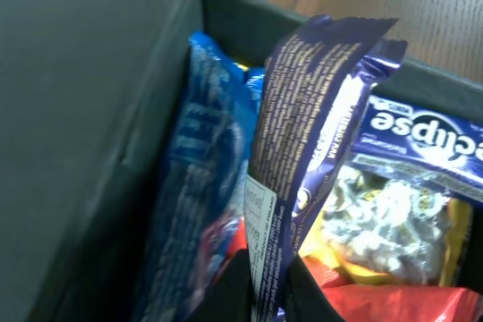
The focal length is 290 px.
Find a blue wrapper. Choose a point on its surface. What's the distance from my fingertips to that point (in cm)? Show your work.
Where the fingertips would meet: pixel (261, 264), depth ≈ 9.5 cm
Blue wrapper: pixel (418, 146), depth ≈ 13.3 cm
Ahead = object depth - fingertip depth = 13.3 - 9.5 = 3.8 cm
Right of the fingertips ≈ 7.2 cm
Down from the fingertips ≈ -4.1 cm
Straight-line distance = sqrt(ahead^2 + right^2 + down^2) = sqrt(3.8^2 + 7.2^2 + (-4.1)^2) = 9.1 cm
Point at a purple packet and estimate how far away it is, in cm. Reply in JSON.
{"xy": [322, 74], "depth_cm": 6.6}
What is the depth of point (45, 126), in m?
0.108
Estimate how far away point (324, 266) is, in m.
0.158
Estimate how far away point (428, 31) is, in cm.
21.8
